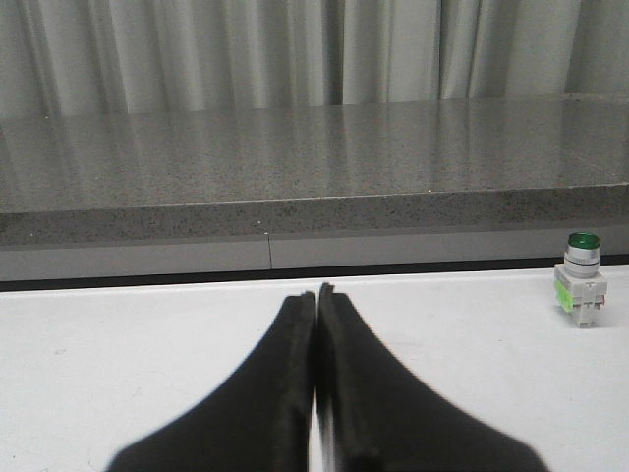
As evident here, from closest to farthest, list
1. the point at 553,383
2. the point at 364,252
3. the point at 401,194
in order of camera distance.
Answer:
the point at 553,383, the point at 401,194, the point at 364,252

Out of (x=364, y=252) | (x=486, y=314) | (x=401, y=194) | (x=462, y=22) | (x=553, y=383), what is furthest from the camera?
(x=462, y=22)

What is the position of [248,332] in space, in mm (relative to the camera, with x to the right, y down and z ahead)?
(-64, 112, 457)

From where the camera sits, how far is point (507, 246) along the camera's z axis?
0.54 meters

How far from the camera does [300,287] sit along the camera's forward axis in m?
0.53

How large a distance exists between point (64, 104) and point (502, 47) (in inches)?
38.52

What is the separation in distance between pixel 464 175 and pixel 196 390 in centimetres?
36.1

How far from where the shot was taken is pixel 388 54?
104.5cm

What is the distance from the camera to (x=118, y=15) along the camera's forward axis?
1004mm

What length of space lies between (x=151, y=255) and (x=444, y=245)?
330mm

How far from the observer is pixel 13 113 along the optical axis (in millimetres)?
1100

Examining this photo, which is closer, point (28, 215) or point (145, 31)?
point (28, 215)

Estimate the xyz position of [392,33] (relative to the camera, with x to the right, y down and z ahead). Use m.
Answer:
(0.163, -0.380, 1.022)

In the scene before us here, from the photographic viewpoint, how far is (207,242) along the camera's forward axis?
54.3 cm

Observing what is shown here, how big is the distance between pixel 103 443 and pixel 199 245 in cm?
23.8

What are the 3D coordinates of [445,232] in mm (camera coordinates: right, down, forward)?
(142, 20, 527)

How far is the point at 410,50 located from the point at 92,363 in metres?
0.86

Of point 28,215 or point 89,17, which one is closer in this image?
point 28,215

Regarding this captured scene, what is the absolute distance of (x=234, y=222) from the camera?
0.52 metres

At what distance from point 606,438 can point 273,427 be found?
345mm

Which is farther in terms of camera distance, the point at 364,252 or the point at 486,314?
the point at 364,252

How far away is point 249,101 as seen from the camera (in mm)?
1100

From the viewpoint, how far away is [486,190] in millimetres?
501
